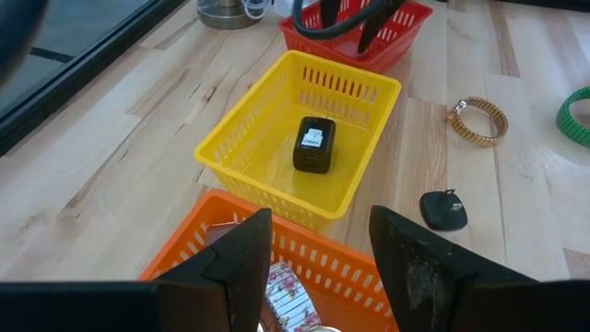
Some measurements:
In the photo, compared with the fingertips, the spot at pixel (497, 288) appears lower.
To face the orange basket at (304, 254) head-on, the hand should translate 0.6 centimeters to the left and 5.7 centimeters down.
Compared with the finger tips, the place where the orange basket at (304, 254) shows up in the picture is lower.
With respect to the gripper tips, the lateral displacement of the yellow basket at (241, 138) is 5.8 centimeters to the left.
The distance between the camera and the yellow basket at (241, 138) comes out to 25.3 centimeters.
